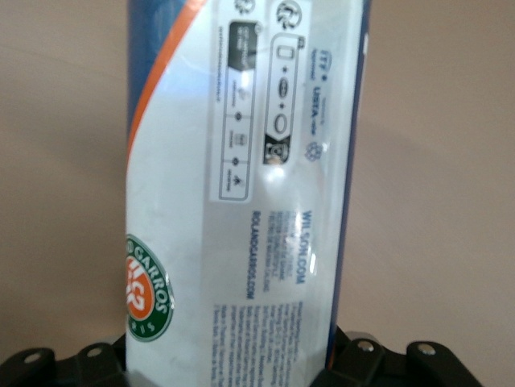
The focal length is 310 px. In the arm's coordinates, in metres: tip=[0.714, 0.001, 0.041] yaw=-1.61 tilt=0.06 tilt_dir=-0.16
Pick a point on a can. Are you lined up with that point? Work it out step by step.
Can: pixel (241, 201)
Where the gripper would land: (242, 281)
Error right in the image ≈ 0.006 m
Error up in the image ≈ 0.062 m
Image right, in the arm's axes = (cos(yaw), sin(yaw)) = (cos(-1.61), sin(-1.61)) = (-0.039, -0.999)
Image up, in the arm's axes = (-sin(yaw), cos(yaw)) = (0.999, -0.039)
Move = error right × image right + error up × image up = 0.006 × (-0.039, -0.999) + 0.062 × (0.999, -0.039) = (0.062, -0.008) m
Target = tip + move = (0.714, 0.001) + (0.062, -0.008) = (0.776, -0.007) m
Length of the move = √(0.062² + (-0.008)²) = 0.063 m
Lined up (within 0.02 m)? 0.063 ≥ 0.02, so no
